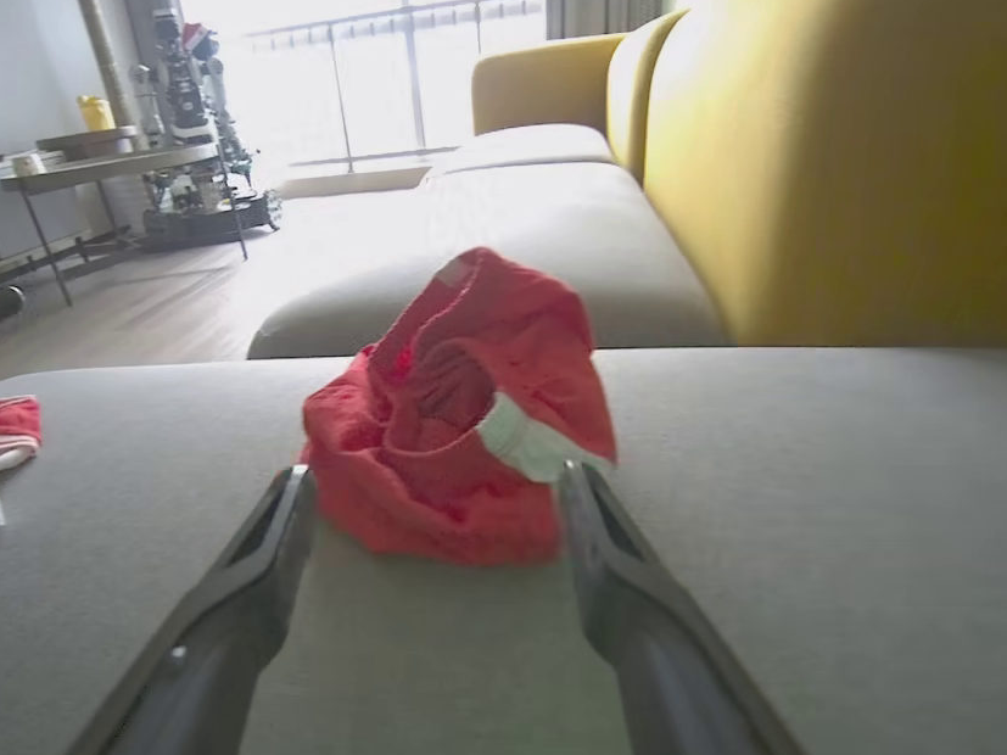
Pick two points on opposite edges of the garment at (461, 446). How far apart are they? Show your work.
Actual size ≈ 14.4 cm
Endpoints: (363, 542), (588, 325)
Apparent size = √((588 - 363)² + (542 - 325)²) = 313 px
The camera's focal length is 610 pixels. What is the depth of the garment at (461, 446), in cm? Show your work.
Distance from the camera = focal length × actual size / apparent size = 610 × 14.4 / 313 = 28.1 cm
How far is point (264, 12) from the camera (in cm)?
328.9
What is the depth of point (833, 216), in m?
0.489
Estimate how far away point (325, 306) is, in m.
0.738
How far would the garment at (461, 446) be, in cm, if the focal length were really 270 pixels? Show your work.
Distance from the camera = focal length × actual size / apparent size = 270 × 14.4 / 313 = 12.4 cm
